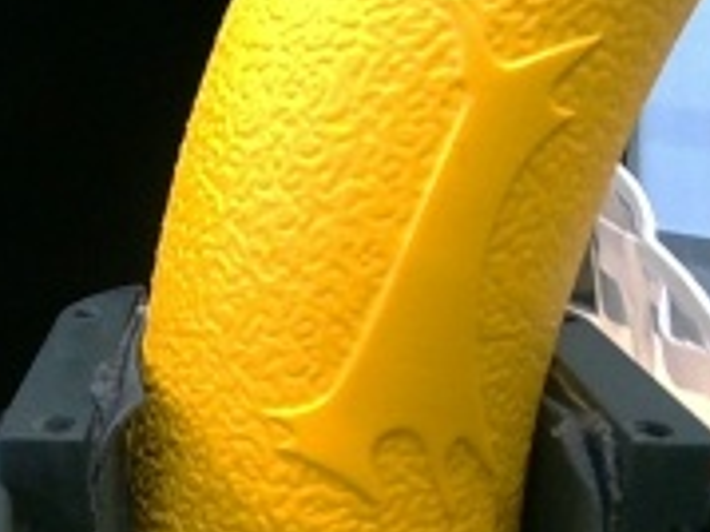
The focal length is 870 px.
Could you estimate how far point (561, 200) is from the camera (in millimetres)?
75

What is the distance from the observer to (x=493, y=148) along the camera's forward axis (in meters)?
0.071

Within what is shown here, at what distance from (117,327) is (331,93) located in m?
0.037

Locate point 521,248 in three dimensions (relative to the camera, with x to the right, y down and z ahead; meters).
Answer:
(0.014, -0.001, 0.075)

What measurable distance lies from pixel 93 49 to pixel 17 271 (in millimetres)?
364

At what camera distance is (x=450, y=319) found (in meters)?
0.074

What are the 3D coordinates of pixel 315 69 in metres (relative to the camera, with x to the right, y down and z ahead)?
(-0.003, -0.016, 0.071)

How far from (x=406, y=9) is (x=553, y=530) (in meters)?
0.050

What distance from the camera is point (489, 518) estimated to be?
81mm

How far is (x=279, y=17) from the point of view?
7.3 cm

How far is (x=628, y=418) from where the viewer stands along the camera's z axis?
3.12 inches

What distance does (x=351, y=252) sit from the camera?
7.2 cm

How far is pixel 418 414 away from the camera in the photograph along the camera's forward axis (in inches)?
2.95

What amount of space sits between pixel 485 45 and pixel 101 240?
1.390 meters

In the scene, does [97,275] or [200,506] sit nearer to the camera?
[200,506]

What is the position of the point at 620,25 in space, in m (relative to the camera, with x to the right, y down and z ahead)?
(0.021, -0.019, 0.072)

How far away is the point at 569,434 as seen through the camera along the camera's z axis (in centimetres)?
8.2

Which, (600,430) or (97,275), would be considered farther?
(97,275)

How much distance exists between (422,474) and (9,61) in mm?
1296

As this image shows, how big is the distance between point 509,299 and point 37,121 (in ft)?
4.309

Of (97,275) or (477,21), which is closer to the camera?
(477,21)
